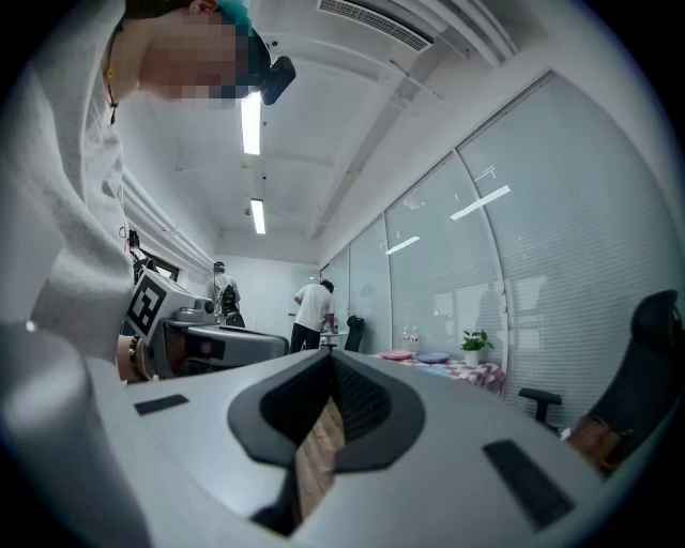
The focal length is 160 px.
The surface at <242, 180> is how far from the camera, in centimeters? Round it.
237 cm.
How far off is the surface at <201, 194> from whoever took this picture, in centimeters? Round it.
249 cm.
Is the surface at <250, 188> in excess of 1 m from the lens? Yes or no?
Yes.
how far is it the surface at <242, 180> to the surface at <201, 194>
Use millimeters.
1062 mm.
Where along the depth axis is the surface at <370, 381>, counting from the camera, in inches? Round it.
3 in.
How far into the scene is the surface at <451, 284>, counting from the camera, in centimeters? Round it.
106 cm.
